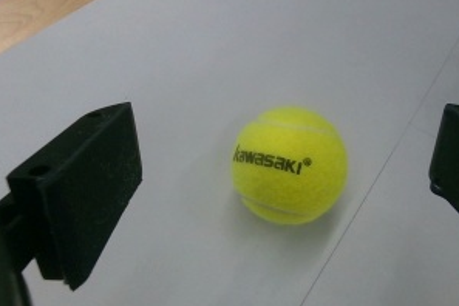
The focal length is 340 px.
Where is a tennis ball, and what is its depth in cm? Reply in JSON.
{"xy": [289, 161], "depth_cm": 16.4}
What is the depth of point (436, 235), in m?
0.21
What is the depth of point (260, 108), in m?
0.26
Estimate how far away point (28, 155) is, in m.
0.22
